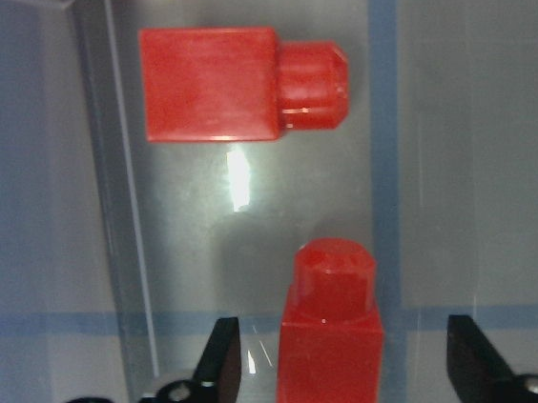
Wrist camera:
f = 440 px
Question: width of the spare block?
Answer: Approx. 30 mm

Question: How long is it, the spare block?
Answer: Approx. 56 mm

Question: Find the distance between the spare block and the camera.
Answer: Approx. 118 mm

